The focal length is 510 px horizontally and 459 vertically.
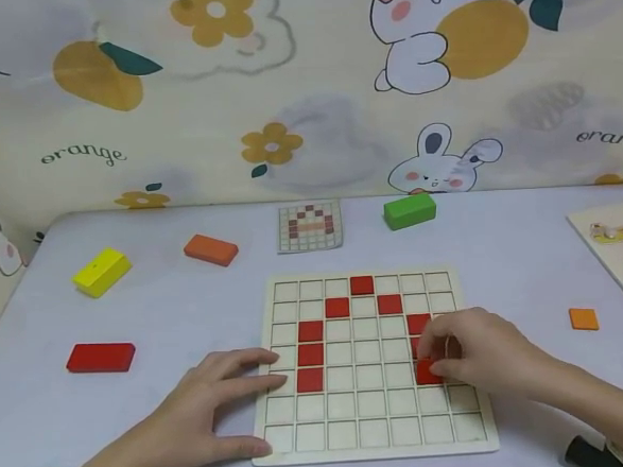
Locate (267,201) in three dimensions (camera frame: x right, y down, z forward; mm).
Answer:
(-59, -49, 693)

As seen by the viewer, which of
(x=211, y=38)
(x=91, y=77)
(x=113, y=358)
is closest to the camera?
(x=211, y=38)

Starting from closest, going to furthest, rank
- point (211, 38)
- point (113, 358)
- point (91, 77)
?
1. point (211, 38)
2. point (91, 77)
3. point (113, 358)

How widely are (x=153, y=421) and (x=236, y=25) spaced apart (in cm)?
38.1

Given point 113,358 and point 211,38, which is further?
point 113,358

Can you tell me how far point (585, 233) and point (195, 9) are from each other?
509 mm

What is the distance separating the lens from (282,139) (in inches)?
22.75

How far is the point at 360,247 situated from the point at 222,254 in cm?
16.7

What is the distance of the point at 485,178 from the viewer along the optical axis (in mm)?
645

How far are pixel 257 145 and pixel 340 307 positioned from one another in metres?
0.224

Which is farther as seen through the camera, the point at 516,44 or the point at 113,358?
the point at 113,358

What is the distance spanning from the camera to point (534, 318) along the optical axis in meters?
0.531

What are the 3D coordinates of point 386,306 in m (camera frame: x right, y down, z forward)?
(0.083, 0.089, 0.561)

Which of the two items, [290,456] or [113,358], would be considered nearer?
[290,456]

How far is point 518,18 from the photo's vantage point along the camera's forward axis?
44.6 centimetres

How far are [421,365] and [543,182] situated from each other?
334mm

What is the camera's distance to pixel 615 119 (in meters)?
0.540

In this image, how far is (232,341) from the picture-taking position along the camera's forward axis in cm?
55.9

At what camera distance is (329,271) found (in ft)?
1.983

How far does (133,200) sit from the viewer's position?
0.698 meters

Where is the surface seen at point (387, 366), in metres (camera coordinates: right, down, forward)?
(0.077, 0.147, 0.513)

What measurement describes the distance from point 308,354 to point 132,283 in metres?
0.241

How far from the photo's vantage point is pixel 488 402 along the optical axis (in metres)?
0.476
